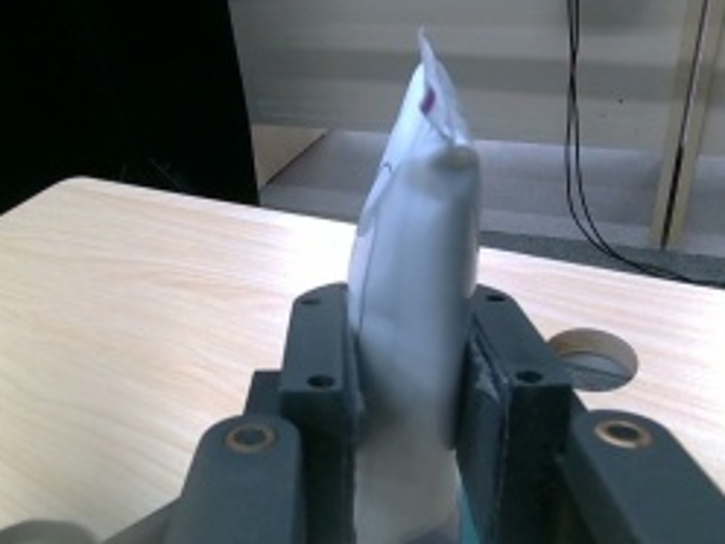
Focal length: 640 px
Query: Tell me if the spot at x=618, y=92 is nearer to the camera than 2100 mm. (yes/no)
Result: Yes.
Query: Report the depth value at the spot at x=483, y=10.
Result: Roughly 1423 mm from the viewpoint.
Query: What's the depth of the spot at x=571, y=408 in this frame?
Result: That's 77 mm.
Query: Which has the larger depth value, the spot at x=425, y=185 or the spot at x=697, y=317?
Result: The spot at x=697, y=317 sits farther back.
Query: How far is the spot at x=425, y=185 to the spot at x=571, y=408?
Result: About 32 mm, straight-line.
